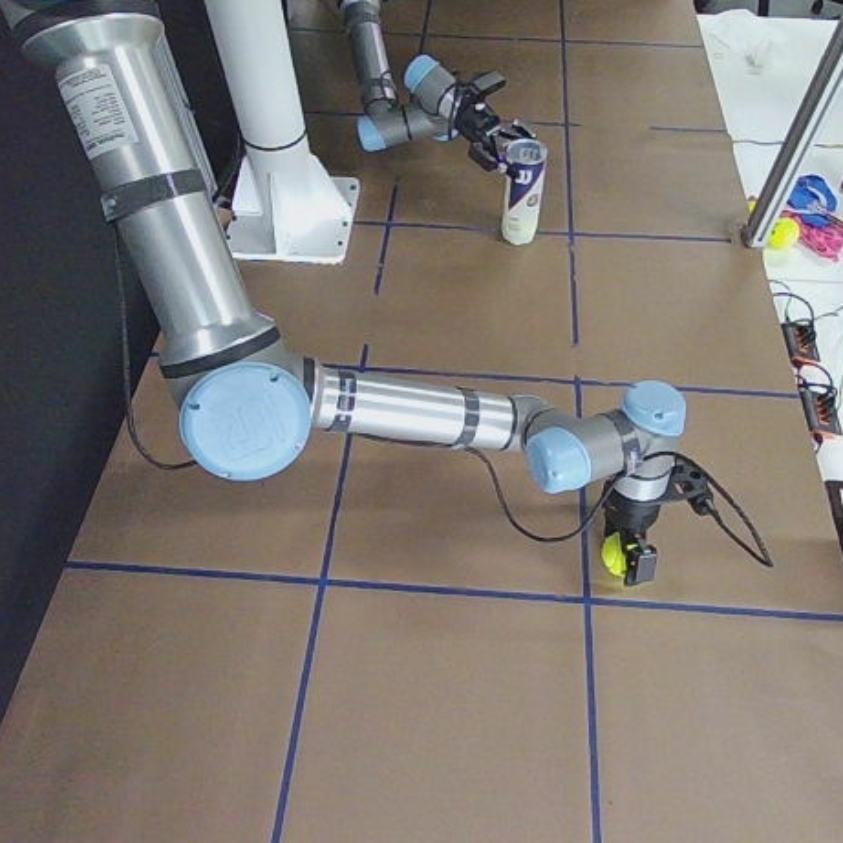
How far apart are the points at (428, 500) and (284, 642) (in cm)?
30.3
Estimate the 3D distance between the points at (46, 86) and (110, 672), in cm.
86.0
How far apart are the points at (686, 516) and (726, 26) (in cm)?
182.9
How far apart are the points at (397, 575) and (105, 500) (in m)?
0.499
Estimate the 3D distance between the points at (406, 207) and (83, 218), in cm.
65.0
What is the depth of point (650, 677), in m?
0.946
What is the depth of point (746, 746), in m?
0.895
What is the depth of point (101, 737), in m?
0.905
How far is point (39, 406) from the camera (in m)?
1.085
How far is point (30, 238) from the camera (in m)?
1.009
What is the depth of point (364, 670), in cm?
95.3
